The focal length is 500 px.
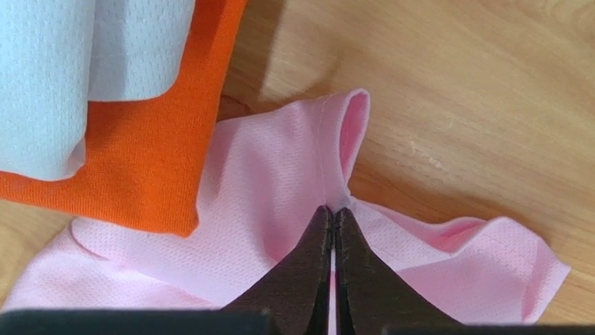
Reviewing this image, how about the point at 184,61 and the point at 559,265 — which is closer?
the point at 184,61

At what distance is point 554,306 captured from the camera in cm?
19.7

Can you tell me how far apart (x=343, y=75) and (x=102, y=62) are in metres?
0.09

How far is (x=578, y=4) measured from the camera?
0.16 m

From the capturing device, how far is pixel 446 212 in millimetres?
185

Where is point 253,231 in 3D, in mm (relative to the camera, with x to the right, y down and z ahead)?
(-15, 22, 173)

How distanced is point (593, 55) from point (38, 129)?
0.544 ft

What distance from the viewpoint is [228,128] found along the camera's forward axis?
0.565ft

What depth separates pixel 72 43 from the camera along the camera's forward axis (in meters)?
0.08

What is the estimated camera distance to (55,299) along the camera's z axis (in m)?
0.20

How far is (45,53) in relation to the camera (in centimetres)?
8.2

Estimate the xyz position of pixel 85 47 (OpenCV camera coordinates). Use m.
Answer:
(-0.035, -0.020, 0.085)

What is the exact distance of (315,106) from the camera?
0.558 feet

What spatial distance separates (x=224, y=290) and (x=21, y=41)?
120 millimetres

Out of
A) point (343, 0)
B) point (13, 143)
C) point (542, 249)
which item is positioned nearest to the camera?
point (13, 143)

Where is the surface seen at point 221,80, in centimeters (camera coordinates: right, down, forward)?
(-1.9, -2.3, 13.2)

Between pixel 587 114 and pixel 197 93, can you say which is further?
pixel 587 114

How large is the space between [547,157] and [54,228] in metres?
0.19

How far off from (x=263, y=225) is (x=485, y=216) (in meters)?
0.08

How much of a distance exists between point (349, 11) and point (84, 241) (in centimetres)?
12.5

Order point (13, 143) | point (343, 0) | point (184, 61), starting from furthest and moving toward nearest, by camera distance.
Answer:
point (343, 0)
point (184, 61)
point (13, 143)

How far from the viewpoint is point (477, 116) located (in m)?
0.17

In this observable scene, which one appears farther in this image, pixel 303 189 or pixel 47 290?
pixel 47 290
